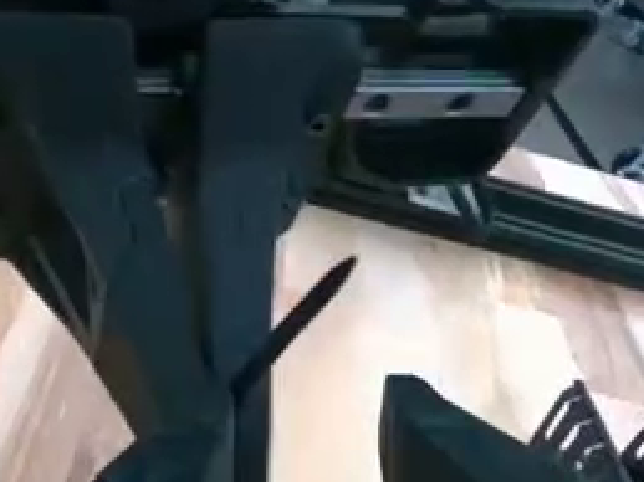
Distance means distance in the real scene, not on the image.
distance from point 21,455 to point 535,406 is roughly 11 inches
Looking through the camera, point 359,222 is about 21 inches away.
Depth comparison of point 21,455 and point 220,378: the farther is point 21,455.
Point 520,237 has a depth from the camera of 22 inches.
Of point 307,368 and point 28,162, nearest the camera position is point 28,162.
